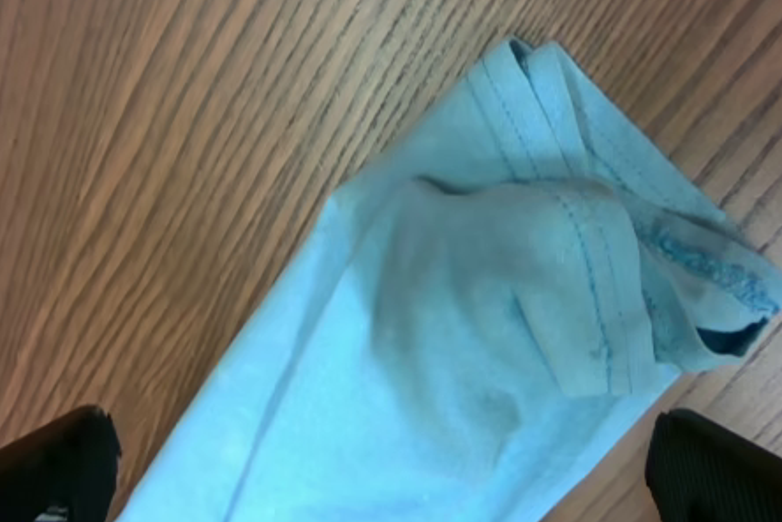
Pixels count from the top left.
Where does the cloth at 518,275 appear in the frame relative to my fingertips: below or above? The cloth at 518,275 appears above the fingertips in the frame.
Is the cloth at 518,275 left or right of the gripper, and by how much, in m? That's 0.037 meters right.
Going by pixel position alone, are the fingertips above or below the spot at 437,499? In the image, the fingertips are above the spot at 437,499.
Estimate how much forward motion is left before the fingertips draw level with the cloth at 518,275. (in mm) Roughly 67 millimeters.
